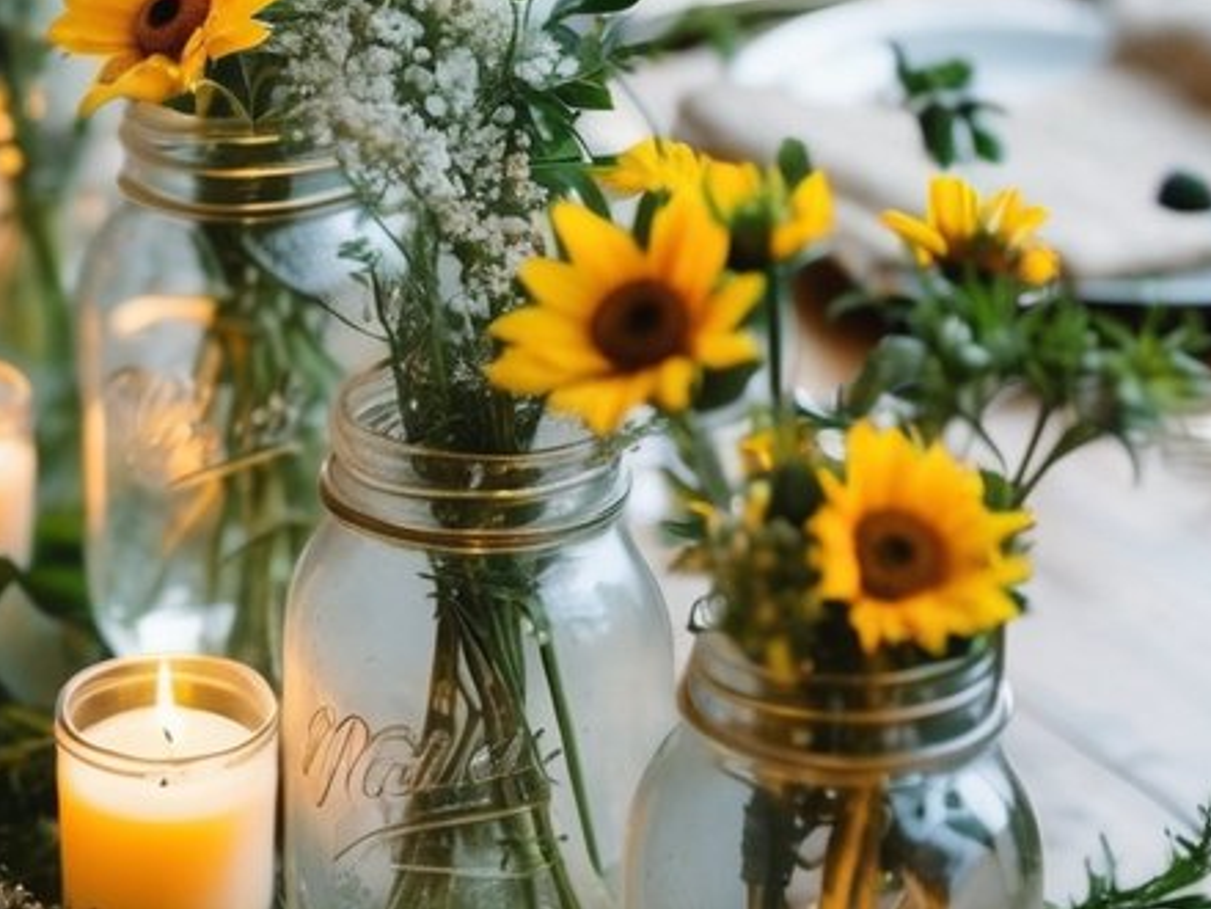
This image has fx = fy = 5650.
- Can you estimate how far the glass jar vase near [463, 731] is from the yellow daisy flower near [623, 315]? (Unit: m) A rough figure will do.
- about 0.2m
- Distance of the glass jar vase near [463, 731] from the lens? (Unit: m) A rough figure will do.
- about 1.4m
